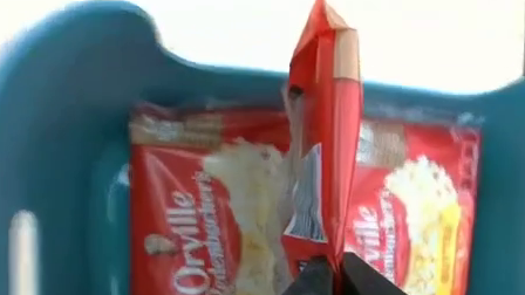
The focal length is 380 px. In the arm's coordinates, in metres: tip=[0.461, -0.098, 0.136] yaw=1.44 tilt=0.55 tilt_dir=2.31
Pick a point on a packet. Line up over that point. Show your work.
Packet: at (210, 185)
Spot straight below the gripper: (247, 249)
Gap right in the picture ≈ -0.019 m
Gap up in the picture ≈ 0.031 m
Picture right, in the arm's axes = (cos(yaw), sin(yaw)) = (cos(1.44), sin(1.44)) = (0.130, 0.991)
Picture up, in the arm's axes = (-sin(yaw), cos(yaw)) = (-0.991, 0.130)
Move = gap right * picture right + gap up * picture up = -0.019 * (0.130, 0.991) + 0.031 * (-0.991, 0.130) = (-0.033, -0.015) m
Target = tip + move = (0.461, -0.098) + (-0.033, -0.015) = (0.428, -0.113) m
Distance to move = sqrt((-0.033)^2 + (-0.015)^2) = 0.036 m
Already lined up (within 0.02 m)? 0.036 >= 0.02, so no
